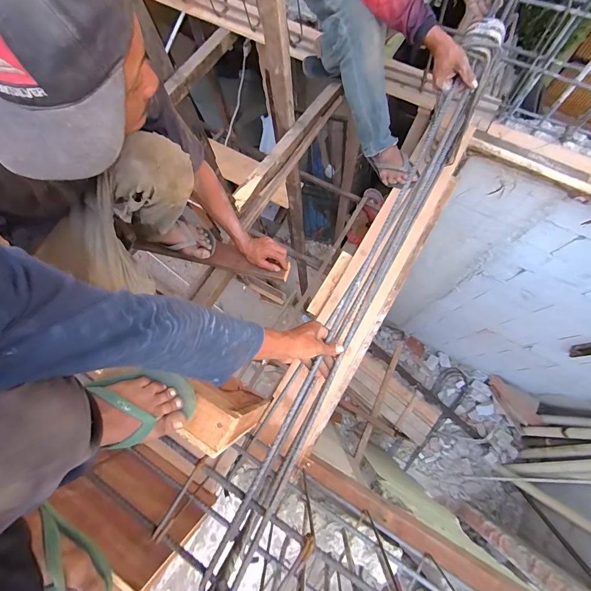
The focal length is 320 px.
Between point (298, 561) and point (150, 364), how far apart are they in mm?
410

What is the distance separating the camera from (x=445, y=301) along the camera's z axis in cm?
266.1

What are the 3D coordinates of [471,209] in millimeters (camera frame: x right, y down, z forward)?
(851, -422, 1541)

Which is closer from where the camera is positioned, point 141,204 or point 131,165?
point 131,165

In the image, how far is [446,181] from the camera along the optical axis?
3.422 feet

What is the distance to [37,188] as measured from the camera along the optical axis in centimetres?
57.6

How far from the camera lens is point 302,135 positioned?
3.913 ft

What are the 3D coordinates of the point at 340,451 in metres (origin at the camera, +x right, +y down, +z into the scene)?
(0.256, 0.880, 1.852)

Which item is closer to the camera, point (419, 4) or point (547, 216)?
point (419, 4)

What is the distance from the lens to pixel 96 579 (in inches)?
18.76

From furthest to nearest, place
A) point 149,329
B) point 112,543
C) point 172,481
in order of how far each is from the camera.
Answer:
point 172,481
point 112,543
point 149,329

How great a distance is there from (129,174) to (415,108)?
3.550 feet

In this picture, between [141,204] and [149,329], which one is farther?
[141,204]

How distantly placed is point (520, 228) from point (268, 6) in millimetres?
1424

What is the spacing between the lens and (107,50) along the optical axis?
1.086 feet

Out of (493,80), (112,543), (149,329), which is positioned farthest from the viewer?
(493,80)

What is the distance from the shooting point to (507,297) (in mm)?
2134

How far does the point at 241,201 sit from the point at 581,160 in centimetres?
117.6

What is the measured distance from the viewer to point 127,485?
2.390 ft

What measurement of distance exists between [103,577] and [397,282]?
2.961 feet

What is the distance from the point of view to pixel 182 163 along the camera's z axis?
626mm

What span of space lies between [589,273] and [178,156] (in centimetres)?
194.4

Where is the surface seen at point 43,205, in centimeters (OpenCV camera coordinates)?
(-48.1, -17.3, 62.3)
